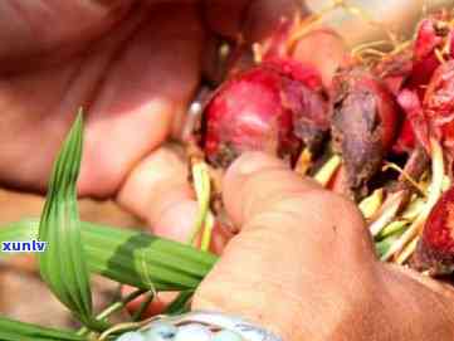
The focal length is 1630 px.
How far away does the green leaf @ x=66, y=232 sit from the point where this was shot in cm?
=> About 51.8 centimeters.
